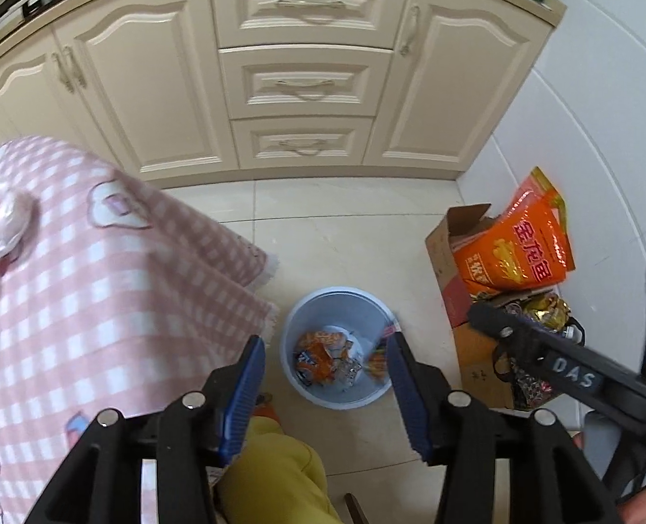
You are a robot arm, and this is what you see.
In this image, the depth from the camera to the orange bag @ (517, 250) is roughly 67.5 cm.
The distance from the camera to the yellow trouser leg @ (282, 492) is 25.3 cm.
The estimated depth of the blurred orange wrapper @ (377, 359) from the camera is 71.1 cm.
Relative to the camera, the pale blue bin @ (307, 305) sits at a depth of 61.7 cm.
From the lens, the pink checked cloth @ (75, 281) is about 12.8 cm away.
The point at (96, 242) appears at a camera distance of 13.8 cm.
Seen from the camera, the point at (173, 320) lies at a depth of 15.4 cm.
